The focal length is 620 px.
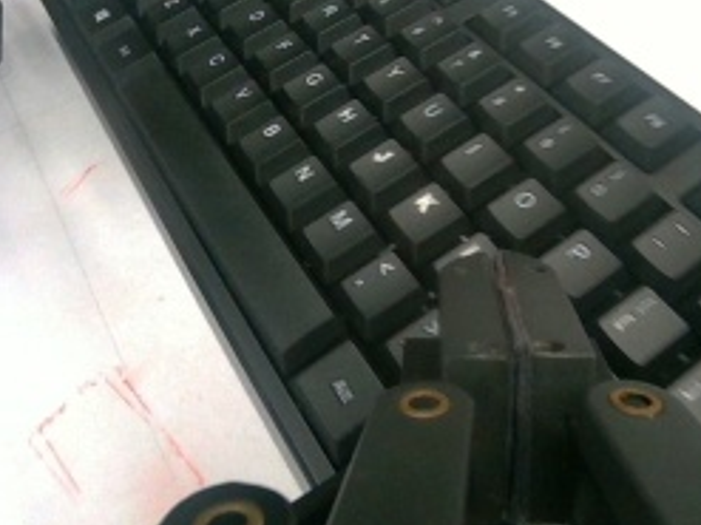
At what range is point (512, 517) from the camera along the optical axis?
7.6 cm

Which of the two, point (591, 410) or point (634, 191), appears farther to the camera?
point (634, 191)

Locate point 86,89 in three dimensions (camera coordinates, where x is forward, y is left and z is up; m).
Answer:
(0.216, 0.085, 0.057)

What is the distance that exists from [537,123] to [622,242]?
0.133ft

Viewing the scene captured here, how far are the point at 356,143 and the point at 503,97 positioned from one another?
4.0 cm

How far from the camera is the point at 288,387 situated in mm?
138

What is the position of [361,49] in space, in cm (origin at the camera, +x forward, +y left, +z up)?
(18.0, -0.4, 6.2)

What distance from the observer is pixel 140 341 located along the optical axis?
170 millimetres

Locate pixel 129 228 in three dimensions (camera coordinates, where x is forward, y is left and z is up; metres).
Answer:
(0.192, 0.064, 0.010)

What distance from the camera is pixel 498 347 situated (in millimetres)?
77

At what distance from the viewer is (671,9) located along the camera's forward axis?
0.634 ft

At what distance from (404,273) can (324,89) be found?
2.56 inches

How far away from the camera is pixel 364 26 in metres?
0.193

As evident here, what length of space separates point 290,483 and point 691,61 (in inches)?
6.66

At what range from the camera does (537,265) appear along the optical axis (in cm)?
9.7

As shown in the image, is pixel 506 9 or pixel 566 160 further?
pixel 506 9

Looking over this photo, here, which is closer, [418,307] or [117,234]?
[418,307]

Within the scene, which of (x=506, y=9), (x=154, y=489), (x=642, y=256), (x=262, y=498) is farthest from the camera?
(x=506, y=9)

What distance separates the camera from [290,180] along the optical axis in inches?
6.36

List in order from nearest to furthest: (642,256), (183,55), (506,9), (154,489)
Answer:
(642,256) < (154,489) < (506,9) < (183,55)

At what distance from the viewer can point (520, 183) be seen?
5.74 inches

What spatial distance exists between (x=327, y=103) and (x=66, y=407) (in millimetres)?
104

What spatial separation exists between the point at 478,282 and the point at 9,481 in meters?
0.128
